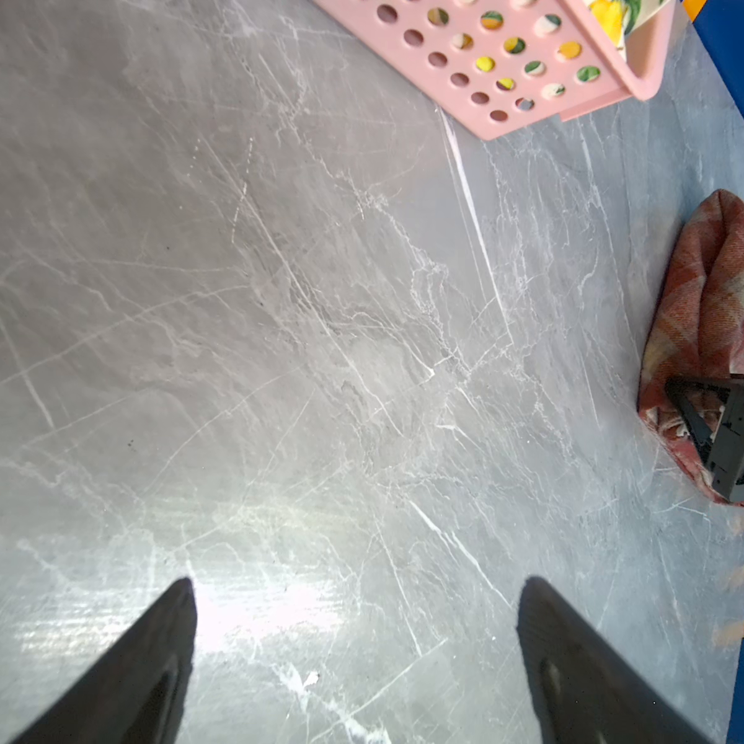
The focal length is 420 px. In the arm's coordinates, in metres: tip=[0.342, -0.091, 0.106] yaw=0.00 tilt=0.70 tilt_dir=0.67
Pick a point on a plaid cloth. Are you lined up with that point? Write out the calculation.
Plaid cloth: at (717, 334)
Where the gripper would land if it went straight down: (231, 485)
Gap right in the image ≈ 0.383 m
Gap up in the image ≈ 0.059 m
Image right, in the arm's axes = (cos(yaw), sin(yaw)) = (cos(0.00), sin(0.00)) = (1.000, 0.000)
Image up, in the arm's axes = (-sin(yaw), cos(yaw)) = (0.000, 1.000)
Move = gap right × image right + gap up × image up = 0.383 × (1.000, 0.000) + 0.059 × (0.000, 1.000) = (0.383, 0.059) m
Target = tip + move = (0.342, -0.091) + (0.383, 0.059) = (0.725, -0.032) m
Length of the move = √(0.383² + 0.059²) = 0.388 m
Lined up (within 0.02 m)? 0.388 ≥ 0.02, so no
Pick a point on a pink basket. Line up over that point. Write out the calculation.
Pink basket: at (415, 32)
Where the gripper would land if it went straight down: (231, 485)
Gap right in the image ≈ 0.076 m
Gap up in the image ≈ 0.182 m
Image right, in the arm's axes = (cos(yaw), sin(yaw)) = (cos(0.00), sin(0.00)) = (1.000, 0.000)
Image up, in the arm's axes = (-sin(yaw), cos(yaw)) = (0.000, 1.000)
Move = gap right × image right + gap up × image up = 0.076 × (1.000, 0.000) + 0.182 × (0.000, 1.000) = (0.076, 0.182) m
Target = tip + move = (0.342, -0.091) + (0.076, 0.182) = (0.418, 0.091) m
Length of the move = √(0.076² + 0.182²) = 0.197 m
Lined up already (within 0.02 m)? 0.197 ≥ 0.02, so no
